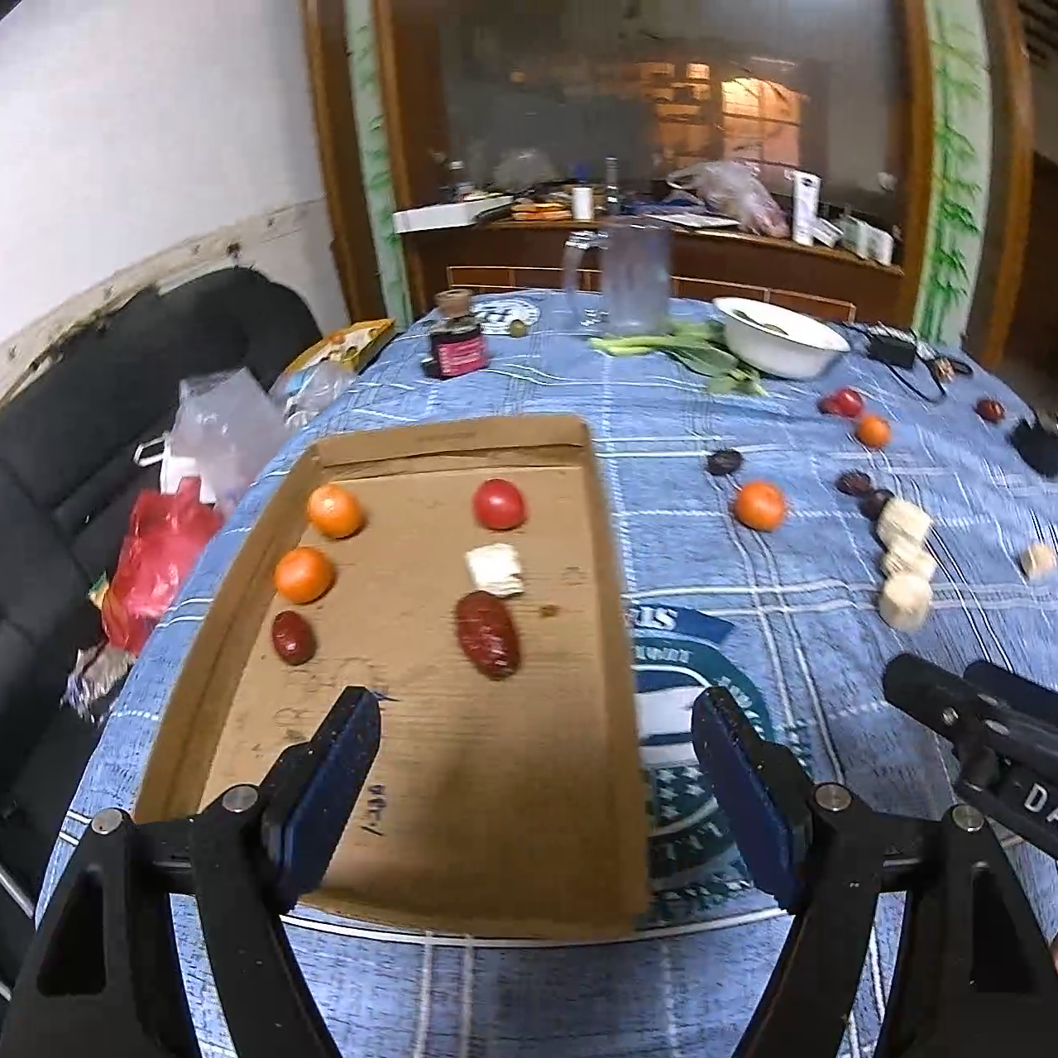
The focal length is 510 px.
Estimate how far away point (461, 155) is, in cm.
108.6
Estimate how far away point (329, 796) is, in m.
0.081
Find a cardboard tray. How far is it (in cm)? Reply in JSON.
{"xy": [408, 828], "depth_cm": 18.1}
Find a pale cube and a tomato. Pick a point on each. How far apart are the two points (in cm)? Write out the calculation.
Pale cube: pixel (495, 569), depth ≈ 25.2 cm
Tomato: pixel (499, 503), depth ≈ 29.6 cm
Difference across the image ≈ 3.8 cm
Depth difference = 29.6 - 25.2 = 4.4 cm
Distance = √(difference across the image² + depth difference²) = √(3.8² + 4.4²) = 5.8 cm
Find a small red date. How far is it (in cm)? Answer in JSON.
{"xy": [292, 638], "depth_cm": 23.6}
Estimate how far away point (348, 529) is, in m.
0.304
